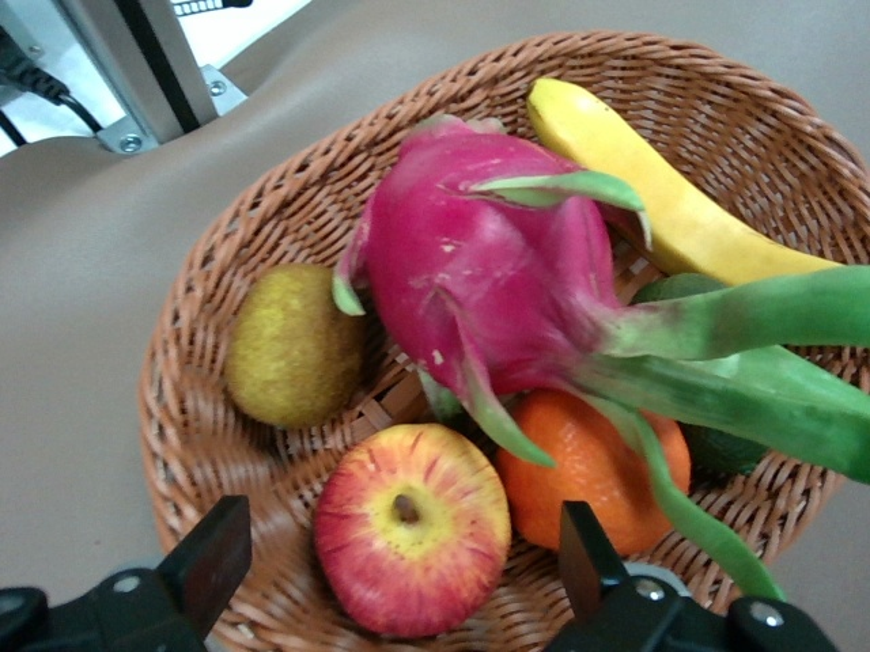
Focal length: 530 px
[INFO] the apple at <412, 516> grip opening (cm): 6.6
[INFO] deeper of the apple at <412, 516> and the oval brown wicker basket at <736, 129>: oval brown wicker basket
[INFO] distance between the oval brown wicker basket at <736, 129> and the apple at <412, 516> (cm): 26.0
